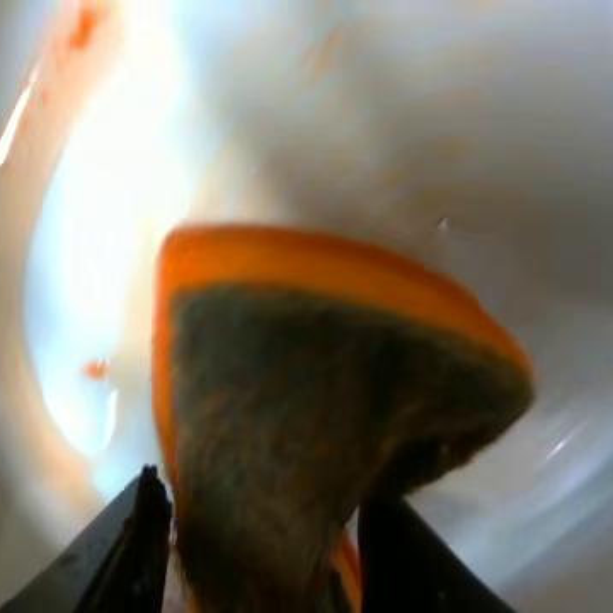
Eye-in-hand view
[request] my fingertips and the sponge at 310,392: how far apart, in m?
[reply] 0.022 m in a straight line.
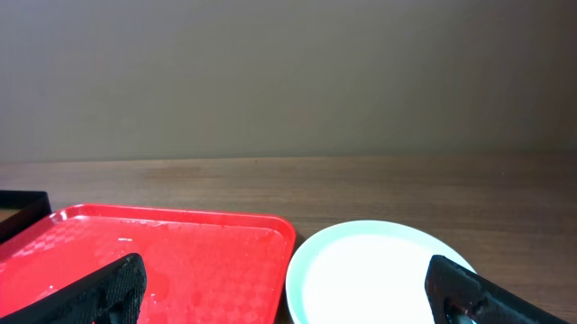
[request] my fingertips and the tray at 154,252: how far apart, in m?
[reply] 0.349 m in a straight line.
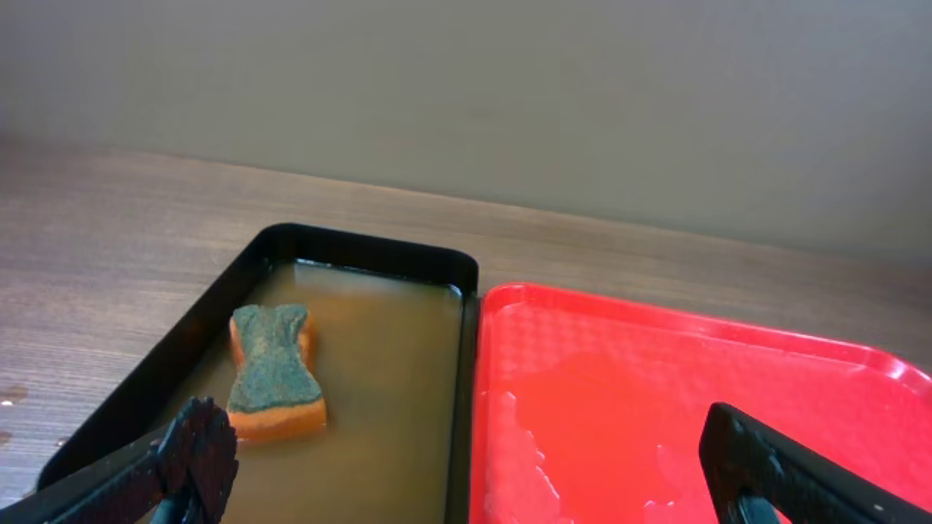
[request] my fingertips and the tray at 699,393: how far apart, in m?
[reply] 0.336 m in a straight line.
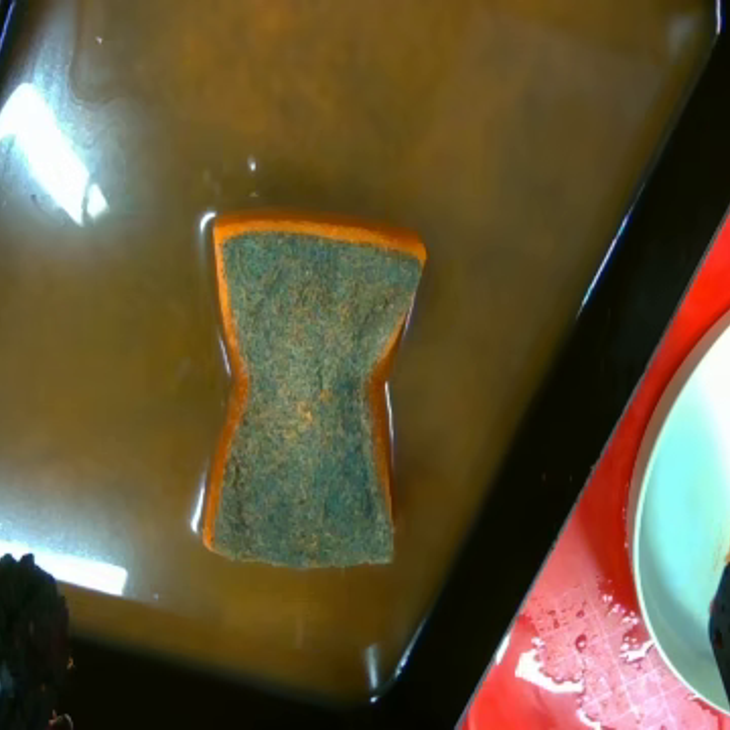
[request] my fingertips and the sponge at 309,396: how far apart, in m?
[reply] 0.080 m in a straight line.
